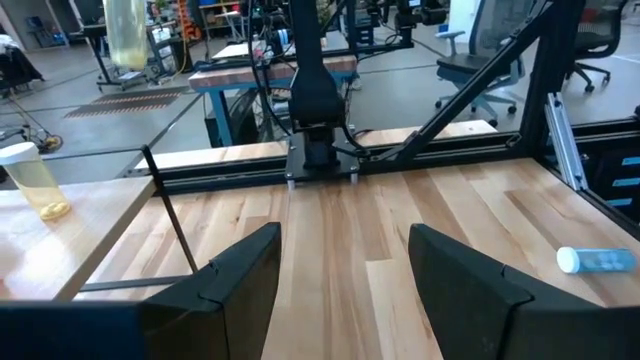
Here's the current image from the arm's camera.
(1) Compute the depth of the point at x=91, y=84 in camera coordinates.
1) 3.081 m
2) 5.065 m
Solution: 2
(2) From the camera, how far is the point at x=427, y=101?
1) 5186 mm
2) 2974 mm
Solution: 2
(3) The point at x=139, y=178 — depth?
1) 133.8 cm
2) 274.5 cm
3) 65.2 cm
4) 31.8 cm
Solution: 4
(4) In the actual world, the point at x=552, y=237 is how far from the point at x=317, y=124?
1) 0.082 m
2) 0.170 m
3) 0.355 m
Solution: 3
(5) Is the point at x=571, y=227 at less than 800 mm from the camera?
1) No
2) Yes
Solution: 2
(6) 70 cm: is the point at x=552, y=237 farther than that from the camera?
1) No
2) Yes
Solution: 1
